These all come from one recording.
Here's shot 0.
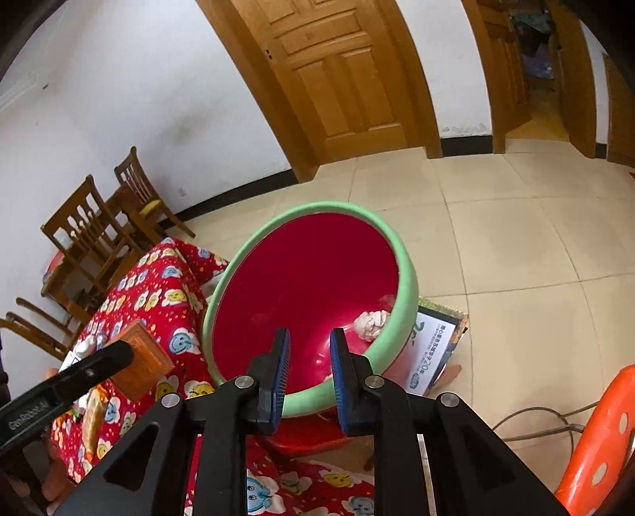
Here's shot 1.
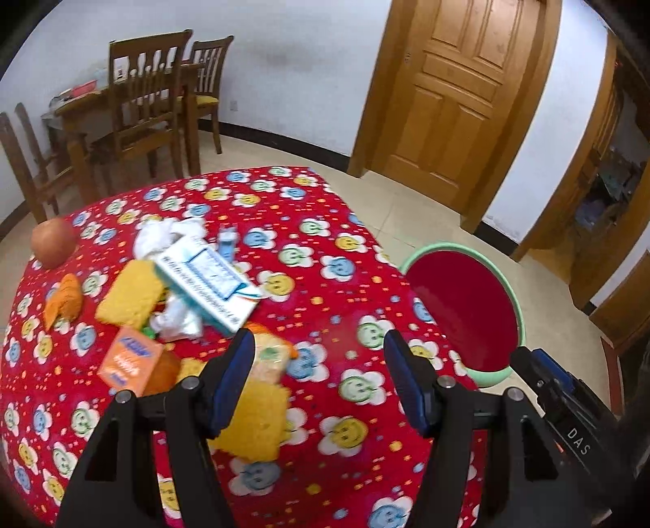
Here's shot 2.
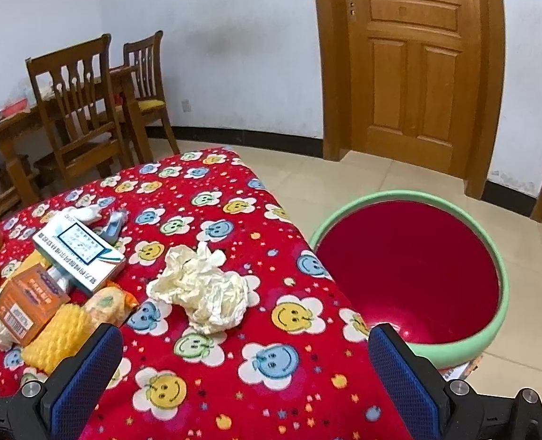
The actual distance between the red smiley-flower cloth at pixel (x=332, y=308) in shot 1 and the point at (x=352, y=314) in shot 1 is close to 0.02 metres.
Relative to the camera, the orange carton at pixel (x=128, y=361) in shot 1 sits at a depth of 0.12 metres.
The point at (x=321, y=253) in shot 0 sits 0.34 metres from the camera.
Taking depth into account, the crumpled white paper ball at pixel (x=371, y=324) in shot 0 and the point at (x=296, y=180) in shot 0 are 1.47 metres apart.
